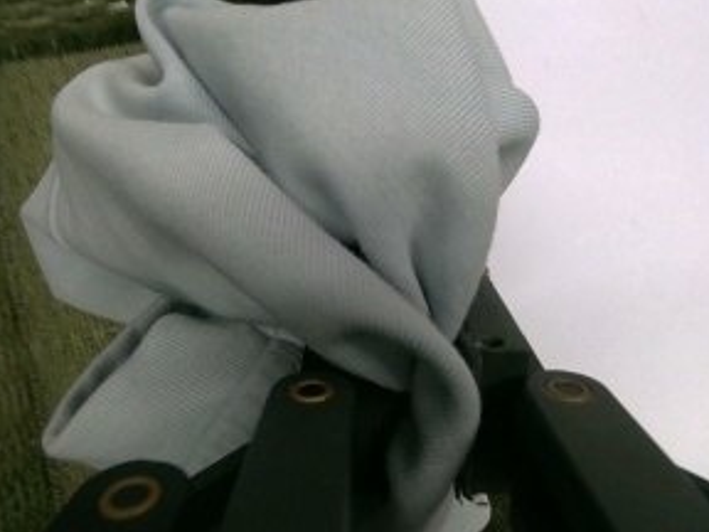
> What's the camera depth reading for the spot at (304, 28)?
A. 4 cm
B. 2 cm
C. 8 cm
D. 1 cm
C
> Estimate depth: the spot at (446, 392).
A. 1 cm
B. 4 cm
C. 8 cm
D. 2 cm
C
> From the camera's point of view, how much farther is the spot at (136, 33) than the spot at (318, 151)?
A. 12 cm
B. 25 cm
B
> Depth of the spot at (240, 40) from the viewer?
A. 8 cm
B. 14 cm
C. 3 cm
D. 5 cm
A
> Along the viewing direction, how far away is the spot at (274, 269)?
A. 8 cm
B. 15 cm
A
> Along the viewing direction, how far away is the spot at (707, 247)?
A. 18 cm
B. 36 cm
B
